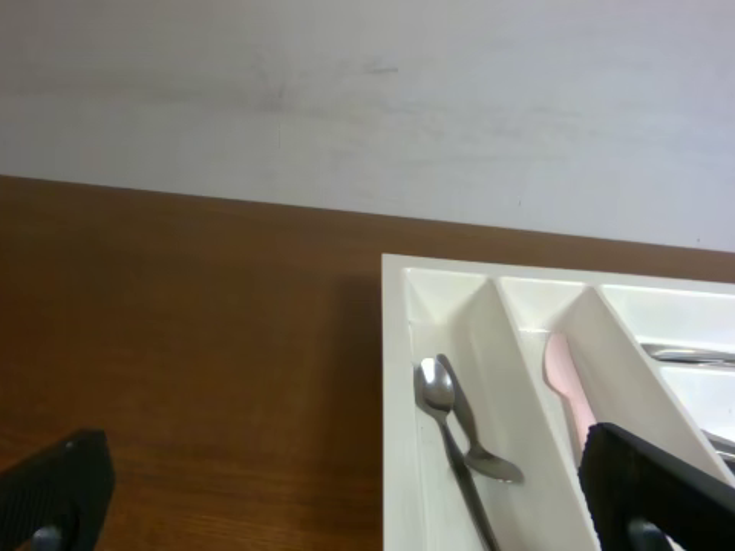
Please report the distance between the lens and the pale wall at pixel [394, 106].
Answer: The pale wall at pixel [394, 106] sits about 22.2 in away.
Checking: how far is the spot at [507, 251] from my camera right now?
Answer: Depth: 22.3 in.
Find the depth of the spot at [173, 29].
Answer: The depth is 21.4 in.
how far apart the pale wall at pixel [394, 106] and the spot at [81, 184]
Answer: 16.6 in
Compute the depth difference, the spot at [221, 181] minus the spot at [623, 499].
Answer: The gap is 21.3 in.
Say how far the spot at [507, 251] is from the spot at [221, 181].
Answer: Roughly 14.2 in in a straight line.
